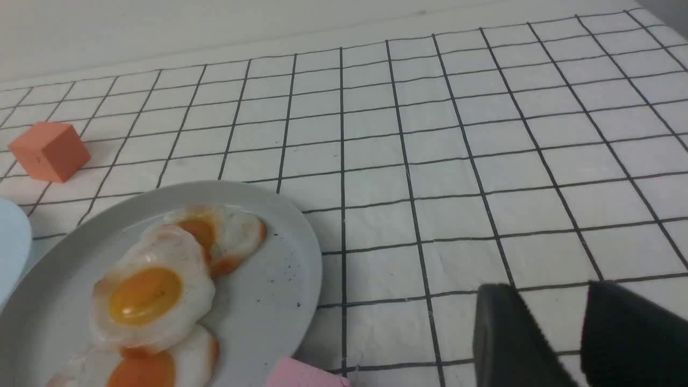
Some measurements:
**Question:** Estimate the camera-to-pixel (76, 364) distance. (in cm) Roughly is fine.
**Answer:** Pixel (76, 364) sits 27 cm from the camera.

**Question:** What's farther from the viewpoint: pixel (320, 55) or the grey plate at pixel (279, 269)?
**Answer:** Given pixel (320, 55) and the grey plate at pixel (279, 269), the farther one from the lens is pixel (320, 55).

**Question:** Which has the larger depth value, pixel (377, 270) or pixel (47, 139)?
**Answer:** Of pixel (377, 270) and pixel (47, 139), the camera is farther from pixel (47, 139).

